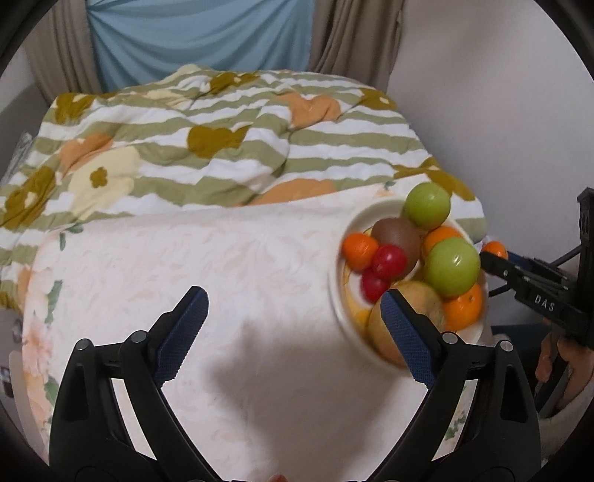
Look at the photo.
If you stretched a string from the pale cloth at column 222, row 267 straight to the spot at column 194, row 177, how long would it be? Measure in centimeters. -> 38.9 cm
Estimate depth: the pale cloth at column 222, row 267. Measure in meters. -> 0.223 m
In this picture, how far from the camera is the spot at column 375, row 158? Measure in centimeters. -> 60.1 cm
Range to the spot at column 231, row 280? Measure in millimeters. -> 216 mm
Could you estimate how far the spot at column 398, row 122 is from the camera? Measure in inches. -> 28.6 in
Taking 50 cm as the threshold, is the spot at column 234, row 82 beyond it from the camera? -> yes
